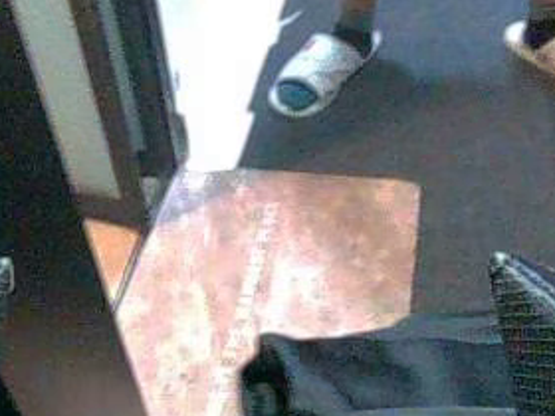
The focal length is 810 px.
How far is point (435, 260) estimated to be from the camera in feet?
3.606

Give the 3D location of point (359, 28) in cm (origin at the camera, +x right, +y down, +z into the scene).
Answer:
(13.2, -29.6, 136.5)

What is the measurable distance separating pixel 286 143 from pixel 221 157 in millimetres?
105

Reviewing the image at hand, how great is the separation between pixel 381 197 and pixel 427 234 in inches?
3.59

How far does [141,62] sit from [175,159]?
7.10 inches

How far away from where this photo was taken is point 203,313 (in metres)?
1.054

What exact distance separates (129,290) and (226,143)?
319mm

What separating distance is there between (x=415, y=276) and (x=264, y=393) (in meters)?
0.767

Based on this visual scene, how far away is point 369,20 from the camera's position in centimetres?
136.6

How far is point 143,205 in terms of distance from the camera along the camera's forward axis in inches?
45.16

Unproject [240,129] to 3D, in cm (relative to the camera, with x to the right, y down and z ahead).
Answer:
(-6.2, -12.6, 131.3)

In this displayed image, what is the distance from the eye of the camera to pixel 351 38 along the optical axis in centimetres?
137.5

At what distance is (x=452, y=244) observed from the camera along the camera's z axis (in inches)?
43.99

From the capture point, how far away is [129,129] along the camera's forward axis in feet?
3.635

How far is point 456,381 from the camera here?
0.330 meters

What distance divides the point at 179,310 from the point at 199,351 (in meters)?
0.072

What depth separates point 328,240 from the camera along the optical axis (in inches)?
44.53

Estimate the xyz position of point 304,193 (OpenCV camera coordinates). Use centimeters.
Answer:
(3.5, -2.1, 120.0)
